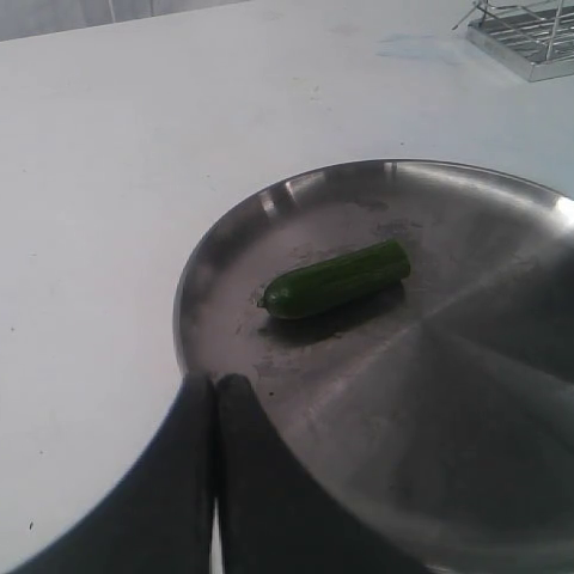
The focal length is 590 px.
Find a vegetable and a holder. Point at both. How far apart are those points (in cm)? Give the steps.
Vegetable: at (335, 279), depth ≈ 30.6 cm
Holder: at (532, 36), depth ≈ 57.1 cm
Difference in the image plane ≈ 33.3 cm
Depth difference = 57.1 − 30.6 = 26.5 cm
Distance = √(difference in the image plane² + depth difference²) = √(33.3² + 26.5²) = 42.6 cm
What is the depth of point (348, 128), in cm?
46.2
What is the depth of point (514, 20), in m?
0.602
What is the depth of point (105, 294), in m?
0.340
